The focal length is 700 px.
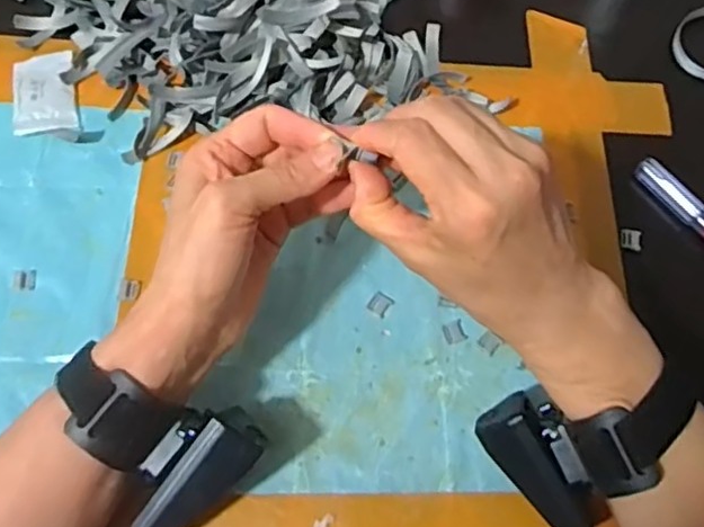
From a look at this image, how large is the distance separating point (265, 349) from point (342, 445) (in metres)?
0.070

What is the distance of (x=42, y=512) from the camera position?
32.0cm

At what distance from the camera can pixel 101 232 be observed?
1.425 ft

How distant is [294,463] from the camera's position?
38.9 cm

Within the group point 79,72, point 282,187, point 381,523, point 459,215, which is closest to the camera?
point 459,215

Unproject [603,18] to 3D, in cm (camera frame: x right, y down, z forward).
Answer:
(20.5, -20.0, 54.8)

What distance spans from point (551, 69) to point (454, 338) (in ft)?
0.691

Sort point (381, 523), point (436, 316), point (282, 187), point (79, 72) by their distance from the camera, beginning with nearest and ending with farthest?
point (282, 187) < point (381, 523) < point (436, 316) < point (79, 72)

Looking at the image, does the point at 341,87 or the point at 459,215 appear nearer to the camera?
the point at 459,215

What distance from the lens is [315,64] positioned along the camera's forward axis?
17.68 inches

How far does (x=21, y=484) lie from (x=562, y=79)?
0.404 metres

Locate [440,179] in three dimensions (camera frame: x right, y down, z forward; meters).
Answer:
(0.036, -0.034, 0.279)

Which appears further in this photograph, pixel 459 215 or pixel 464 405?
pixel 464 405

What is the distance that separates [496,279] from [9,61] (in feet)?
1.254

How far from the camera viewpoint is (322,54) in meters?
0.456

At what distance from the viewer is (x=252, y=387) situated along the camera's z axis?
401 mm

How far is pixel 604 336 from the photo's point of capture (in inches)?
12.35

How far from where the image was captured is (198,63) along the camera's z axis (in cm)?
44.0

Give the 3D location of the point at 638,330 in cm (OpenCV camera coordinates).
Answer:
(13.3, 3.1, 32.5)

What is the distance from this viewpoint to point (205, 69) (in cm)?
44.1

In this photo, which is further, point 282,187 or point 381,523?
point 381,523

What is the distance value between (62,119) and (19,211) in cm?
6.7

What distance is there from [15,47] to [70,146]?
0.098m
